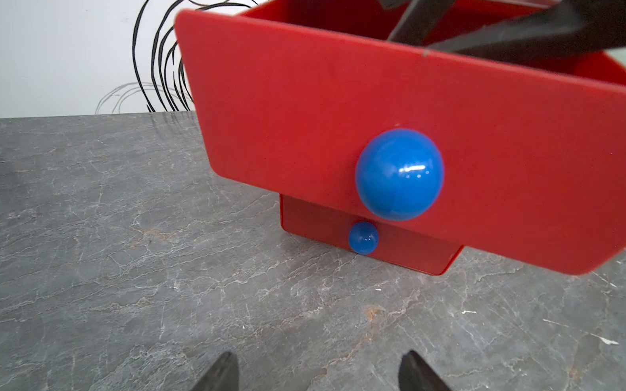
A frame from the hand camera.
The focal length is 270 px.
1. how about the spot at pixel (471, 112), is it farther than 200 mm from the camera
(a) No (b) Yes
(a)
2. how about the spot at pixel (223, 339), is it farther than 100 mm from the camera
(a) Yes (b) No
(a)
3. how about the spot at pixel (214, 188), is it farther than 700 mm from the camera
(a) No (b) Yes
(a)
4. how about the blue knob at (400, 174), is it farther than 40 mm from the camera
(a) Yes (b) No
(a)
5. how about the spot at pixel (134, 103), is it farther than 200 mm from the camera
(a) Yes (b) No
(a)
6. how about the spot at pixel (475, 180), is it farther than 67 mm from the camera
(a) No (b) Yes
(b)
